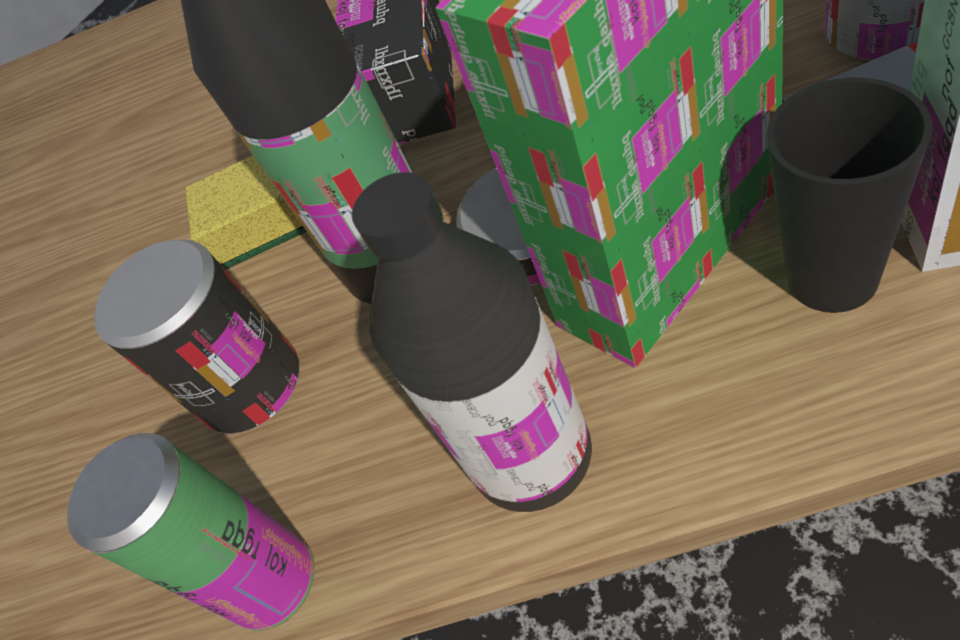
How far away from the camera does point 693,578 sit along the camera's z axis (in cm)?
102.4

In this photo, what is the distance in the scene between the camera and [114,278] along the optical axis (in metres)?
0.451

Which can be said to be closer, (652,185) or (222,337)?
(652,185)

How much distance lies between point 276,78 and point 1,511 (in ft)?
1.164

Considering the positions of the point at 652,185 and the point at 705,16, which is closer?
the point at 705,16

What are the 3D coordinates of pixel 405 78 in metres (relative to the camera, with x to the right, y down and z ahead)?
(-0.054, -0.173, 0.572)

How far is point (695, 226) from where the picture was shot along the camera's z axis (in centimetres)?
42.6

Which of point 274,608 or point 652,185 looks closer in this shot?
point 652,185

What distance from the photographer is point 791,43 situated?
1.828 ft

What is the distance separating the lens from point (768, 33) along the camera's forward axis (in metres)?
0.394

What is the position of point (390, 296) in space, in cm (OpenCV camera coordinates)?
(-3.4, -0.9, 29.9)

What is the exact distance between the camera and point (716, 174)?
0.418 m

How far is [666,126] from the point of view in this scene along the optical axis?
358 millimetres

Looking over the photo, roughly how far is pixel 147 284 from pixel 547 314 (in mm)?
230

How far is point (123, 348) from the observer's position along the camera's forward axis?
0.423 metres

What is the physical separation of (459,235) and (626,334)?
0.495ft

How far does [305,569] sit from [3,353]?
1.167 ft
